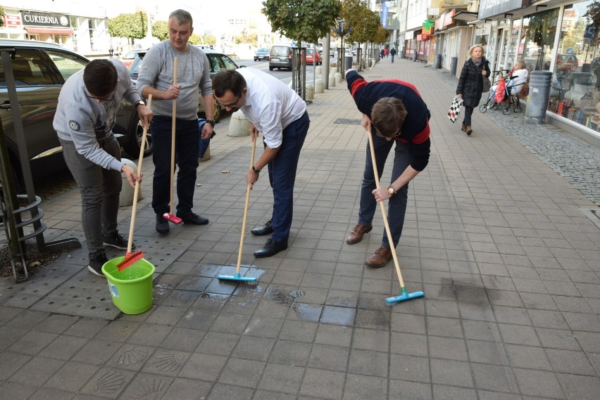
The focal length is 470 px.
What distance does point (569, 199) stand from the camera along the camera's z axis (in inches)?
230

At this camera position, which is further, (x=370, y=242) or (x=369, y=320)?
(x=370, y=242)

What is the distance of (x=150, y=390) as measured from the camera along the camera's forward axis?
260 cm

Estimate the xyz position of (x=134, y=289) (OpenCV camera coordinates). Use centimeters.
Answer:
(-113, 61, 321)

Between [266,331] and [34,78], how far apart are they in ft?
14.6

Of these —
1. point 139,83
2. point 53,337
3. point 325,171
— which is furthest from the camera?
point 325,171

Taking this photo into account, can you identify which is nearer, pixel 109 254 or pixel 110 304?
pixel 110 304

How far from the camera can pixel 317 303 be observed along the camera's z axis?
3473 millimetres

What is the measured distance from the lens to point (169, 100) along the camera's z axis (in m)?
4.45

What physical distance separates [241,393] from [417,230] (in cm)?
278

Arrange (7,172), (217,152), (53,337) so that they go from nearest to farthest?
(53,337)
(7,172)
(217,152)

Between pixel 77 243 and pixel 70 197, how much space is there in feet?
5.59

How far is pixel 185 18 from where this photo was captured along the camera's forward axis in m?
4.23

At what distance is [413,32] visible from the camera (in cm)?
5869

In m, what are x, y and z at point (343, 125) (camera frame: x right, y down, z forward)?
(1.04, -1.80, 11.38)

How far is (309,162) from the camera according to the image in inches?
299

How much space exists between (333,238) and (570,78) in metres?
9.23

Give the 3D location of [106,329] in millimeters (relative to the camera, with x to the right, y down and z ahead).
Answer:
(-1290, 865, 3152)

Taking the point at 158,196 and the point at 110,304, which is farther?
the point at 158,196

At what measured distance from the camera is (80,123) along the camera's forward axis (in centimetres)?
340

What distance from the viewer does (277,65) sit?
29469 millimetres

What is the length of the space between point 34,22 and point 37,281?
4345cm

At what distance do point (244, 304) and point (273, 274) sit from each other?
495 millimetres
